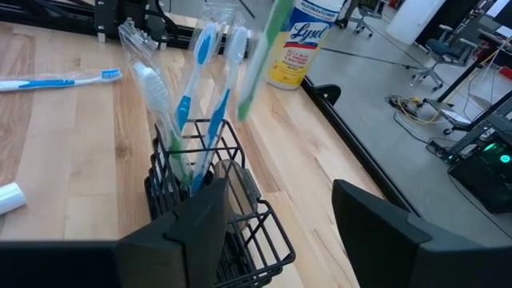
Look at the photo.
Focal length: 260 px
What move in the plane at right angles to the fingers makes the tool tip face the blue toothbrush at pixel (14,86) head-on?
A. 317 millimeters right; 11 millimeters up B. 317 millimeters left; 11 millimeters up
B. 317 millimeters left; 11 millimeters up
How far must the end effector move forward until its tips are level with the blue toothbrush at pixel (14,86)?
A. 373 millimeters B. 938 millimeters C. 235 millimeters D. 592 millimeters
C. 235 millimeters
